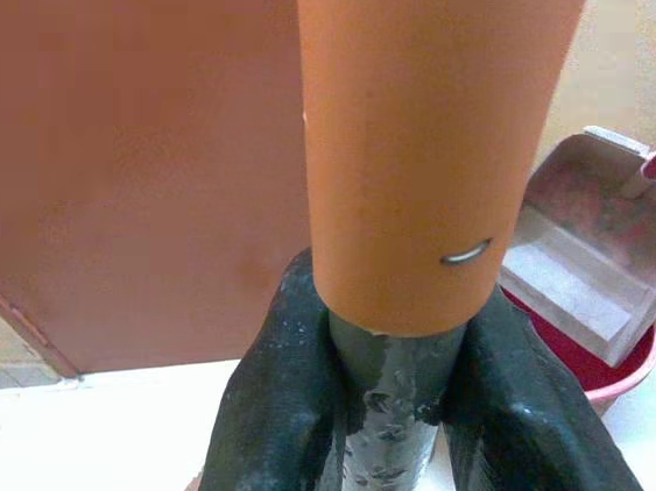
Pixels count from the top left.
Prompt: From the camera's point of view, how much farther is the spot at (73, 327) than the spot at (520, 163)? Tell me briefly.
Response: by 85.8 cm

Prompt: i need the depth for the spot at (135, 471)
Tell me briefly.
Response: Around 84.8 cm.

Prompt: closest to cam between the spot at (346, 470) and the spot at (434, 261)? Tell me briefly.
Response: The spot at (434, 261), it seems.

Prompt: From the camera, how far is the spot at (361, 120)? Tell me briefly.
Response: I'd estimate 5.6 cm.

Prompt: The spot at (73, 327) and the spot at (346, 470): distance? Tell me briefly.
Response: Best guess: 96.6 cm.

